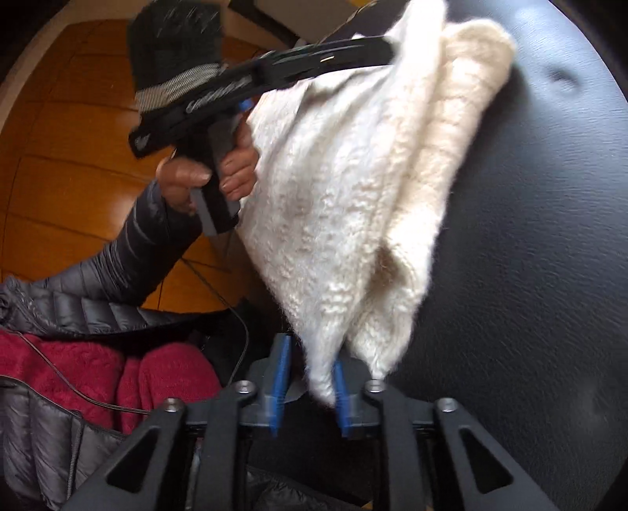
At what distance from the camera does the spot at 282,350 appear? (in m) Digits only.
0.101
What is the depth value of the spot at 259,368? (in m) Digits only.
0.089
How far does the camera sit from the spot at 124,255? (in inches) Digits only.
10.6
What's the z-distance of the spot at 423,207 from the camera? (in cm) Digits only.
10.0
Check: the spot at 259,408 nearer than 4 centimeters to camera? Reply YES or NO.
NO
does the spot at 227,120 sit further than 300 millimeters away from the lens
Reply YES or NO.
NO
